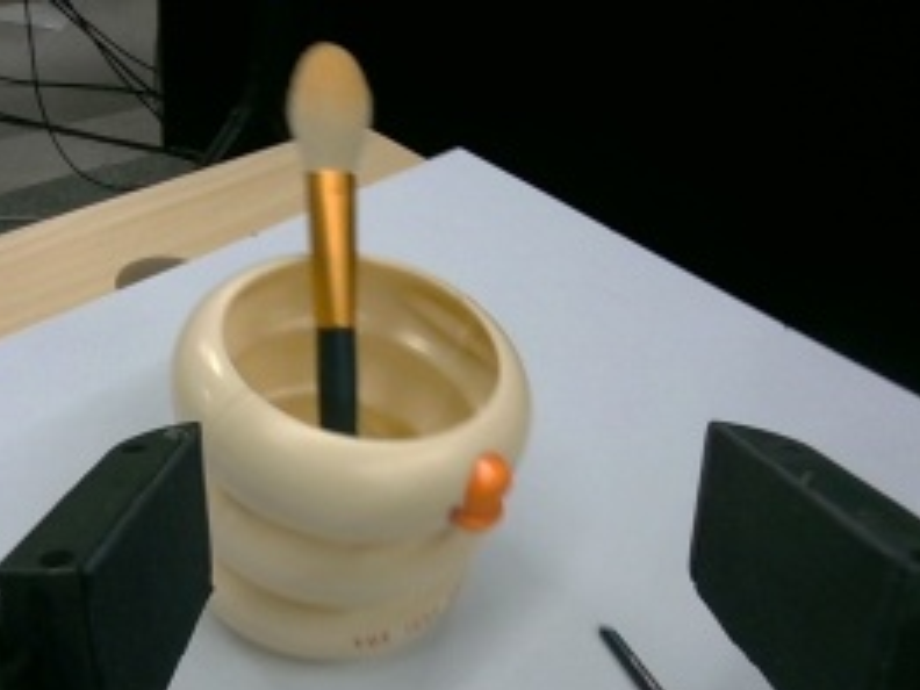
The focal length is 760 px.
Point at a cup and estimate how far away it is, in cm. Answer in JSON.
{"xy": [353, 517], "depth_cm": 18.7}
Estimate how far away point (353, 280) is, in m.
0.215
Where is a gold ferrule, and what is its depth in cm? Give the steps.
Position in the image: (329, 182)
Edges: (331, 172), (331, 325)
Size in the image = 325 − 172 = 153 px
Real size ≈ 4.3 cm
Depth = focal length × real size / size in the image = 760 × 4.3 / 153 = 21.4 cm
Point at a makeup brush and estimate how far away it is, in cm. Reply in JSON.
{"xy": [329, 102], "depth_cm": 21.0}
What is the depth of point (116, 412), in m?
0.308
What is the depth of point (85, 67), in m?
1.999
